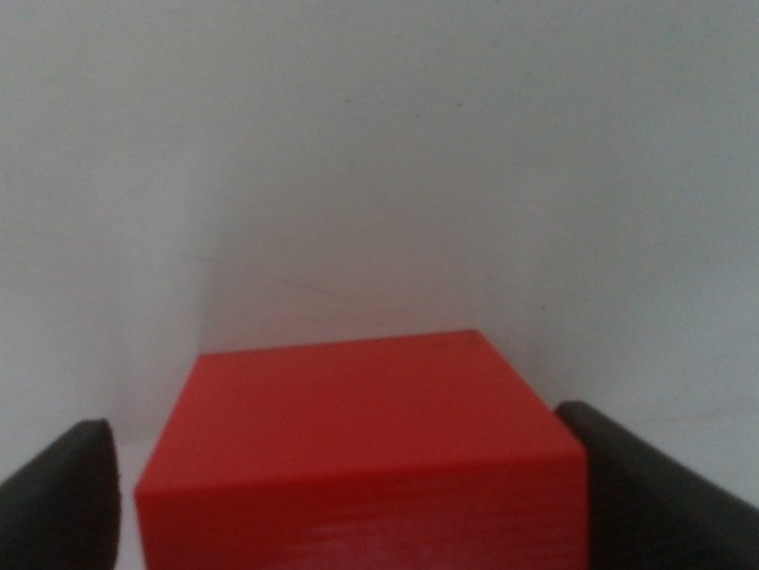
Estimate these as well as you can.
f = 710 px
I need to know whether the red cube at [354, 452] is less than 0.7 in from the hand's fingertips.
no
